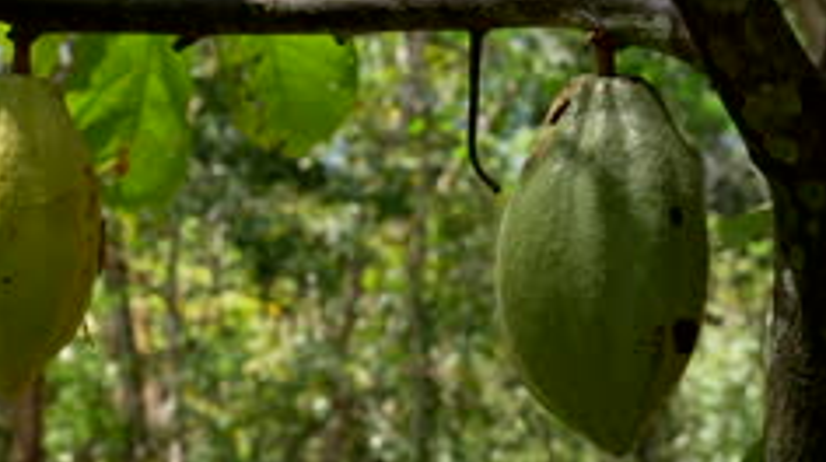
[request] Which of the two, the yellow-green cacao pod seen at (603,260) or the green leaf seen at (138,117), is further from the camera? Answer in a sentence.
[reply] Comparing the green leaf seen at (138,117) and the yellow-green cacao pod seen at (603,260), the more distant object is the green leaf.
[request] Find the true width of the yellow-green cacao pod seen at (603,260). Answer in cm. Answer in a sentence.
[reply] Side to side, the width of the yellow-green cacao pod seen at (603,260) is about 8.6 centimeters.
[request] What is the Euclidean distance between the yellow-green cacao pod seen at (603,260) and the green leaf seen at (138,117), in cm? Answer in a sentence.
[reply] The estimated distance from the green leaf seen at (138,117) to the yellow-green cacao pod seen at (603,260) is 48.2 centimeters.
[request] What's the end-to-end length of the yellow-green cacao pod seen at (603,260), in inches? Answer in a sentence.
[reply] Physically, the yellow-green cacao pod seen at (603,260) is about 6.0 inches in length.
